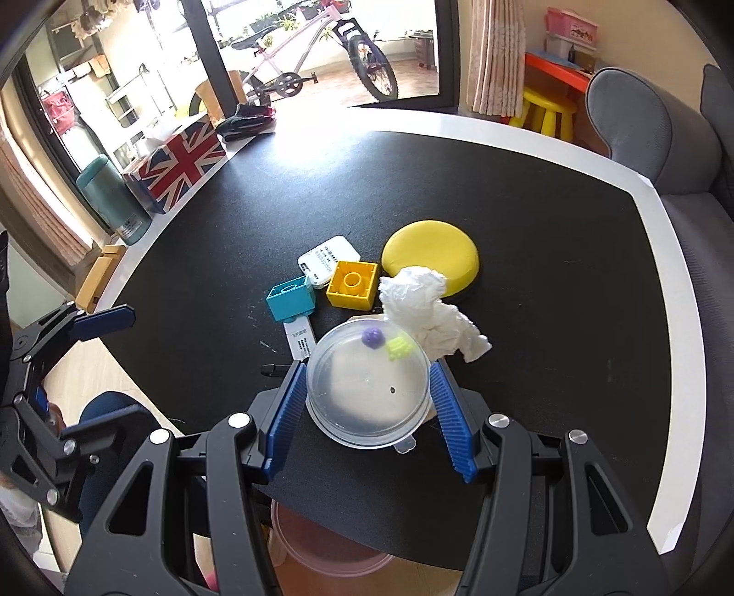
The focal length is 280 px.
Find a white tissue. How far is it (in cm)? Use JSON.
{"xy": [411, 295], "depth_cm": 15.7}
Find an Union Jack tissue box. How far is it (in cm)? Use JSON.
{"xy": [159, 179], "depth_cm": 32.1}
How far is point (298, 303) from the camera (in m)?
0.196
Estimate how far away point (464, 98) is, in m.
1.104
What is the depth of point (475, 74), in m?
0.890
